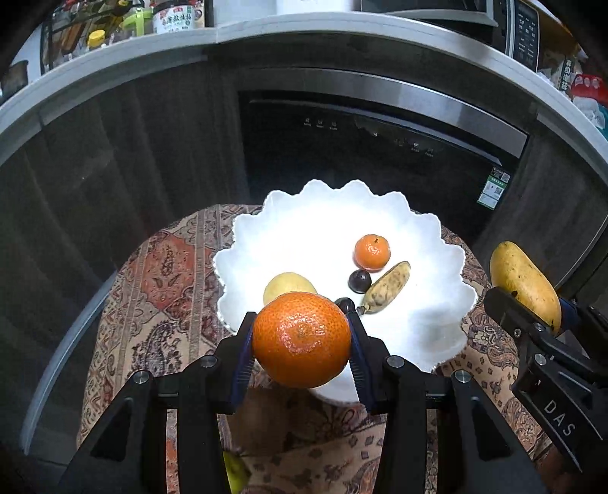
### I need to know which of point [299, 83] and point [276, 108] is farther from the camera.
point [276, 108]

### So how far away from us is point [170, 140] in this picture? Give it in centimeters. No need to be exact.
37

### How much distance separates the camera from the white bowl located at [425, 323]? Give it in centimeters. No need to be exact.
23

